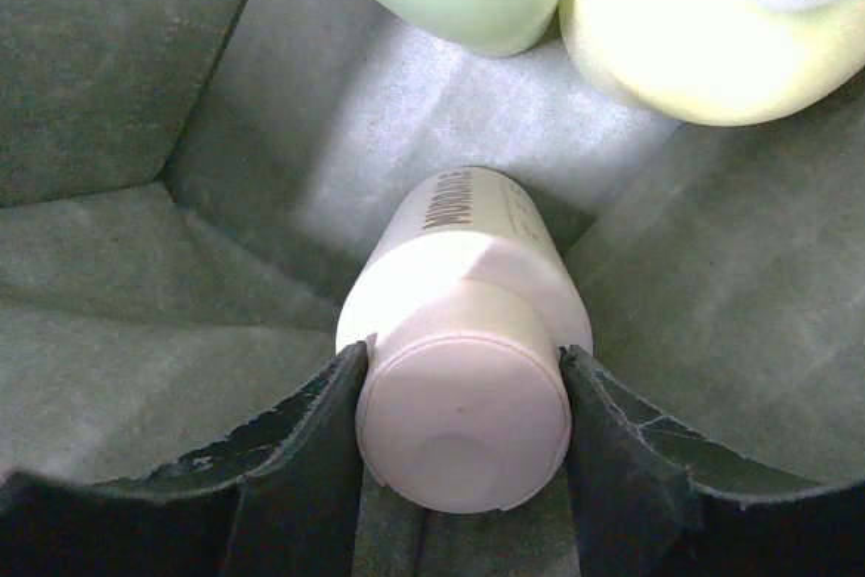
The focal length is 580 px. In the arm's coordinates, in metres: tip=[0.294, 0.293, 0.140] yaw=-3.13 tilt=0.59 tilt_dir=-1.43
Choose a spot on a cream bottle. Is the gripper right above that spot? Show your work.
Cream bottle: pixel (451, 262)
Going straight down, the gripper lands at: (465, 364)
Offset right in the image ≈ -0.004 m
Offset up in the image ≈ 0.027 m
Image right, in the arm's axes = (cos(yaw), sin(yaw)) = (cos(-3.13), sin(-3.13)) = (-1.000, -0.012)
Image up, in the arm's axes = (-sin(yaw), cos(yaw)) = (0.012, -1.000)
Move = offset right × image right + offset up × image up = -0.004 × (-1.000, -0.012) + 0.027 × (0.012, -1.000) = (0.004, -0.027) m
Target = tip + move = (0.294, 0.293) + (0.004, -0.027) = (0.298, 0.266) m
Length of the move = √(0.004² + (-0.027)²) = 0.027 m
Lined up (within 0.02 m)? 0.027 ≥ 0.02, so no
